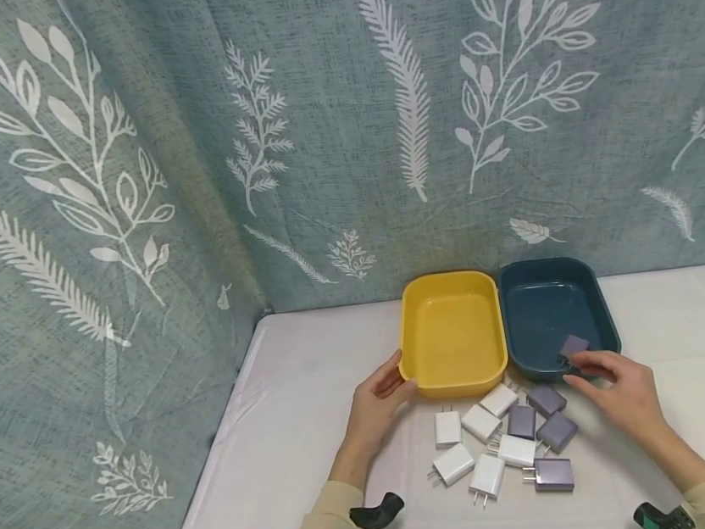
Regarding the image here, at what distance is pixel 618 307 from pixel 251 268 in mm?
661

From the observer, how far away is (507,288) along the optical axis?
2.462 feet

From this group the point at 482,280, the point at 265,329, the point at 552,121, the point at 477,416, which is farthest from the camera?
the point at 265,329

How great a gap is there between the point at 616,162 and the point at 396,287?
439 mm

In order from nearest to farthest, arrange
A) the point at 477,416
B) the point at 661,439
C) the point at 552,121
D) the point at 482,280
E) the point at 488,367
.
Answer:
the point at 661,439, the point at 552,121, the point at 477,416, the point at 488,367, the point at 482,280

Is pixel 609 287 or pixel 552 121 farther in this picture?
pixel 609 287

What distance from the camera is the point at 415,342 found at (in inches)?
27.73

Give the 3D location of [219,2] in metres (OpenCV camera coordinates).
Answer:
(-0.132, -0.295, 0.459)

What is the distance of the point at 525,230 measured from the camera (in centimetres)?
64.4

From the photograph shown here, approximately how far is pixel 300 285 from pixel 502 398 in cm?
39.4

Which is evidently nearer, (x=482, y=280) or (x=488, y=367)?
(x=488, y=367)

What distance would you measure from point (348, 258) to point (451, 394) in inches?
11.20

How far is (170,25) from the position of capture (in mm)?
499

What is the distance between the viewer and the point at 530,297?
715mm

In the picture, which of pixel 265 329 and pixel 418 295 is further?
pixel 265 329

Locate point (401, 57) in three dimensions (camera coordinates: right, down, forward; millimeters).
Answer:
(52, -246, 444)

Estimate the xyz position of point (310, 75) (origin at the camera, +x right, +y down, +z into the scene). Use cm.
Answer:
(-4.6, -23.5, 48.7)

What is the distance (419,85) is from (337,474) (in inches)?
20.61

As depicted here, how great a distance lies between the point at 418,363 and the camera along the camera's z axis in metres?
0.68

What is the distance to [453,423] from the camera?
0.58m

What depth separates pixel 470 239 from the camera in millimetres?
677

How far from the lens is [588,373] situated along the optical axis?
0.51 meters

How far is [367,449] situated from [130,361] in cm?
30.4
